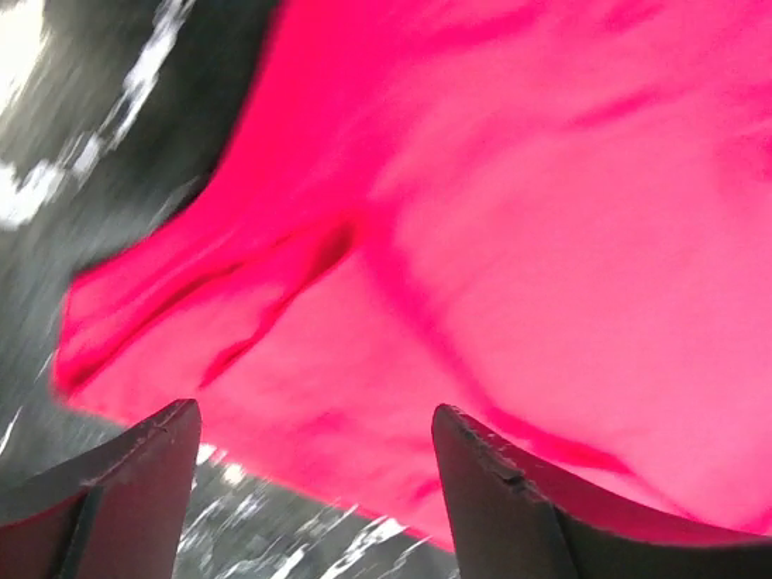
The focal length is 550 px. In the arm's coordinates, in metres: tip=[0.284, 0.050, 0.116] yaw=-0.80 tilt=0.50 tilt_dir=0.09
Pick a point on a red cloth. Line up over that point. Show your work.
Red cloth: pixel (492, 207)
Spot straight below the gripper: (240, 280)
Error right in the image ≈ 0.119 m
Error up in the image ≈ 0.024 m
Image right, in the arm's axes = (cos(yaw), sin(yaw)) = (cos(-0.80), sin(-0.80)) = (0.697, -0.717)
Image up, in the arm's axes = (-sin(yaw), cos(yaw)) = (0.717, 0.697)
Move = error right · image right + error up · image up = 0.119 · (0.697, -0.717) + 0.024 · (0.717, 0.697) = (0.100, -0.069) m
New position = tip + move = (0.284, 0.050) + (0.100, -0.069) = (0.384, -0.019) m
Distance to move = √(0.100² + (-0.069)²) = 0.121 m
Lined up before the move (within 0.02 m)? 0.121 ≥ 0.02, so no
